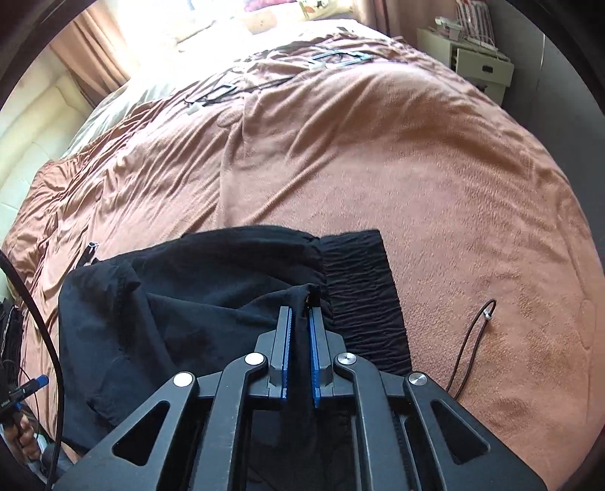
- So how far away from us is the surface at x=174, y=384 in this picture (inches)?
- 2.5 inches
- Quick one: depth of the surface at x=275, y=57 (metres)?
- 0.402 metres
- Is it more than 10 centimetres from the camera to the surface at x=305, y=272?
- yes
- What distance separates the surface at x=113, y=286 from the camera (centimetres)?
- 18.3 centimetres
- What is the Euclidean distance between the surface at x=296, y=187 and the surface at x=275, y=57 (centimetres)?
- 42.5 centimetres
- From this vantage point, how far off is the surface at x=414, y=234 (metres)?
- 0.180 metres
